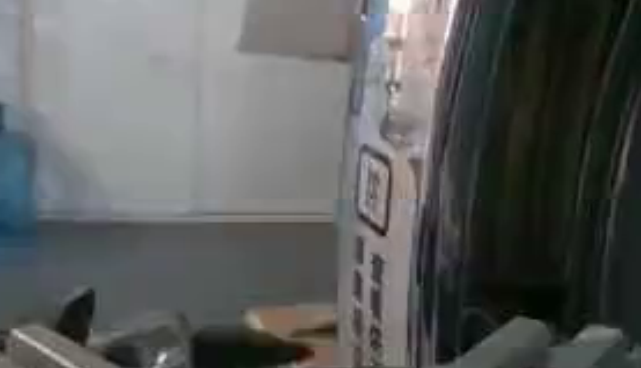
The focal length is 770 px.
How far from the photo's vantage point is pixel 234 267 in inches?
112.95

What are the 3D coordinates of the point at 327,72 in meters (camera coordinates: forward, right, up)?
(3.637, 0.023, 0.530)

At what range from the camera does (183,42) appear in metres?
3.510

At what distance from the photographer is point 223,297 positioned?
2.477 metres

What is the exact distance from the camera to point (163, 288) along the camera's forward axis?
99.62 inches

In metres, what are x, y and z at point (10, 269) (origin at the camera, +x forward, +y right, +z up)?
(2.650, -1.107, -0.306)

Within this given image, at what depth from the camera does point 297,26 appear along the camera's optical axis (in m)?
1.480

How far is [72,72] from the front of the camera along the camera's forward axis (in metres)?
3.450

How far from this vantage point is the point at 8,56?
11.116 ft

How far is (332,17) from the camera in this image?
1.498 m

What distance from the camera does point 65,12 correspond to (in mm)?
3404

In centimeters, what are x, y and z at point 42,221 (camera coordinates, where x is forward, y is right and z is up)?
(350.1, -130.9, -17.5)
